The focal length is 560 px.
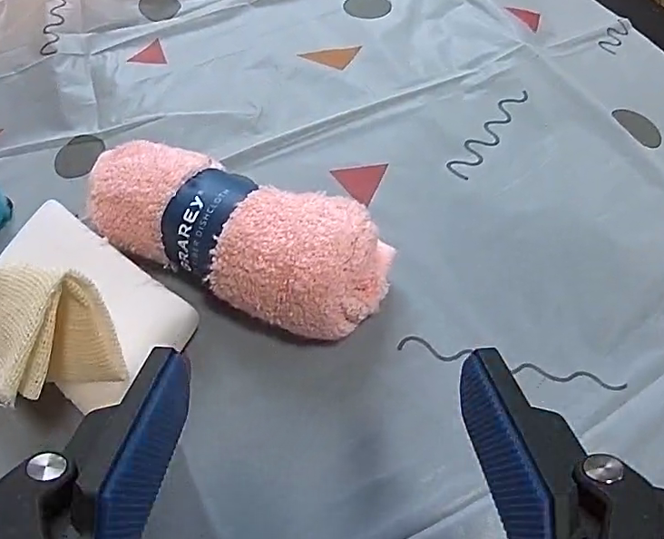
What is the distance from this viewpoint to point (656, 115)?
0.263 metres

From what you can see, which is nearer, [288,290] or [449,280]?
[288,290]

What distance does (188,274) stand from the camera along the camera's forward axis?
0.231 metres

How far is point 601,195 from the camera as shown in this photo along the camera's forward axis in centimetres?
23.7

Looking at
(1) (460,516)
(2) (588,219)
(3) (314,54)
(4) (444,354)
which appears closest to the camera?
(1) (460,516)

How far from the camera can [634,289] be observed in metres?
0.210

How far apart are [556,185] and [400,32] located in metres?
0.140

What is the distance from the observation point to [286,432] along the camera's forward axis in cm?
19.3

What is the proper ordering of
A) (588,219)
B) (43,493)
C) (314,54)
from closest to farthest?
1. (43,493)
2. (588,219)
3. (314,54)

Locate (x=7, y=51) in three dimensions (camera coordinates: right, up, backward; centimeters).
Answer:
(-21.2, 13.7, -29.8)

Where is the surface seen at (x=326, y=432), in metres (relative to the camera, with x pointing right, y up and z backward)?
(-0.002, -0.058, -0.192)

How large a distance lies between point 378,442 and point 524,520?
0.376 ft

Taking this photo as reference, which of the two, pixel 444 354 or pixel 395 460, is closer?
pixel 395 460

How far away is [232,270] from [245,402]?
4.9 cm

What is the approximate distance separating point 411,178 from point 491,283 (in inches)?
2.53

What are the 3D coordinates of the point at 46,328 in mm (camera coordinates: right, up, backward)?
(-86, -20, -153)

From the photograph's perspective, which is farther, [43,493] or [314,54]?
[314,54]

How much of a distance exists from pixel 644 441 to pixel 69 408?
21.9cm

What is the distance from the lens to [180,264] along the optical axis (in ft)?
0.704

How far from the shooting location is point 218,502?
0.180 meters

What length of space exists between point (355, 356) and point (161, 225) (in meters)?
0.089

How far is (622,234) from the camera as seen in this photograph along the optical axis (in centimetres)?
22.5

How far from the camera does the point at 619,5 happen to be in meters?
0.324
